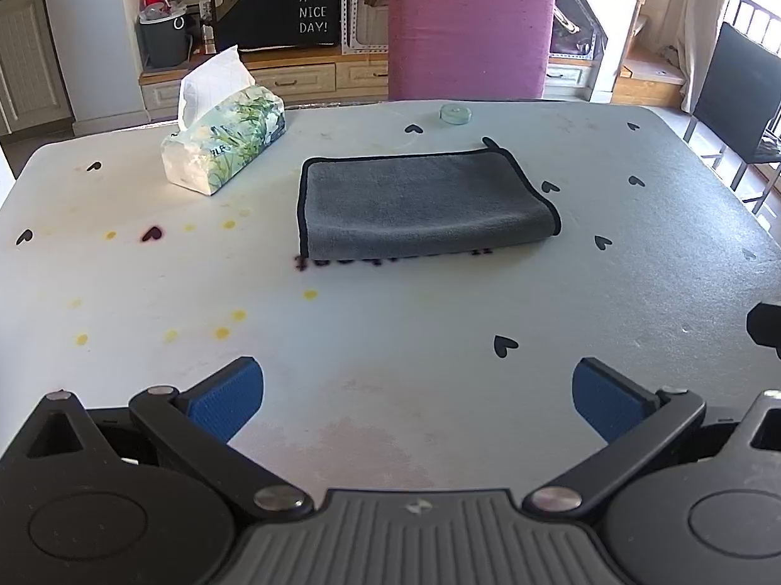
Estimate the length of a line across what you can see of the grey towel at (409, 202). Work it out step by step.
True span ~ 28.9 cm
Edge pixels: (298, 215), (533, 188)
Span in the image = sqrt((533 - 298)**2 + (215 - 188)**2) = 237 px
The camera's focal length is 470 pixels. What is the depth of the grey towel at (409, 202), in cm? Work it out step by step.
Distance = focal length * true span / span in the image = 470 * 28.9 / 237 = 57.3 cm
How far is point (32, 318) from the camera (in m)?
0.388
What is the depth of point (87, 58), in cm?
168.2
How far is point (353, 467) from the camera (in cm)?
34.0
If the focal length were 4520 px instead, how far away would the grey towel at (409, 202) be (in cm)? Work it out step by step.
Distance = focal length * true span / span in the image = 4520 * 28.9 / 237 = 551.2 cm
